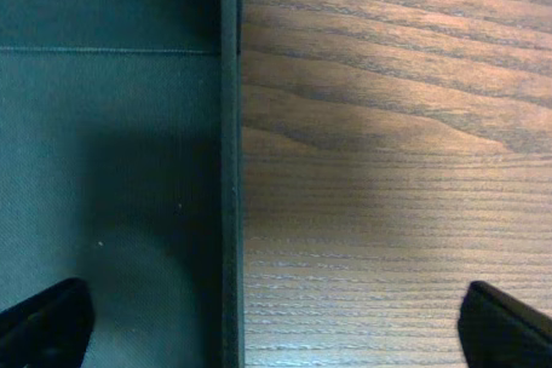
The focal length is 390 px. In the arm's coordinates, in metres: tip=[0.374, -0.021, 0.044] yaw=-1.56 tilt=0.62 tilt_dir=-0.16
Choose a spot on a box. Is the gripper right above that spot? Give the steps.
Box: at (61, 99)
Where the gripper would land: (252, 274)
Gap right in the picture ≈ -0.074 m
Gap up in the picture ≈ 0.066 m
Picture right, in the arm's axes = (cos(yaw), sin(yaw)) = (cos(-1.56), sin(-1.56)) = (0.011, -1.000)
Picture up, in the arm's axes = (-sin(yaw), cos(yaw)) = (1.000, 0.011)
Move = gap right × picture right + gap up × picture up = -0.074 × (0.011, -1.000) + 0.066 × (1.000, 0.011) = (0.065, 0.075) m
New position = tip + move = (0.374, -0.021) + (0.065, 0.075) = (0.439, 0.054) m
Distance to move = √(0.065² + 0.075²) = 0.099 m
Lined up (within 0.02 m)? 0.099 ≥ 0.02, so no
